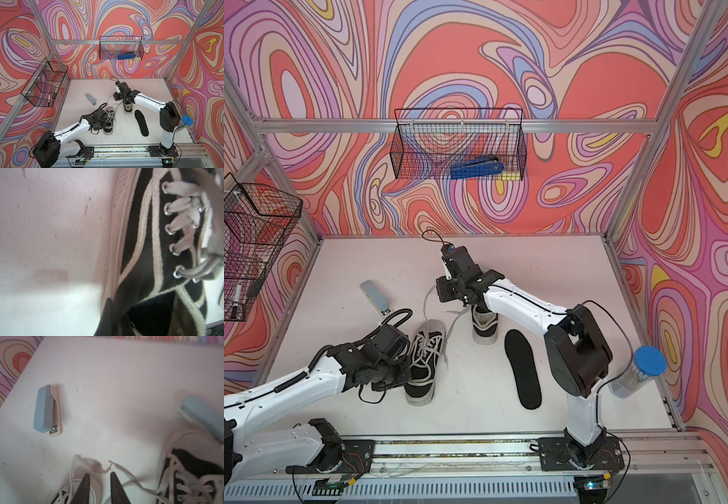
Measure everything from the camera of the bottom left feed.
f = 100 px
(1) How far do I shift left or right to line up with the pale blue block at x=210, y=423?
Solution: right: 7.5 inches
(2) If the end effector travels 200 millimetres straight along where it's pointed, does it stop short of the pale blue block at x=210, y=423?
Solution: no
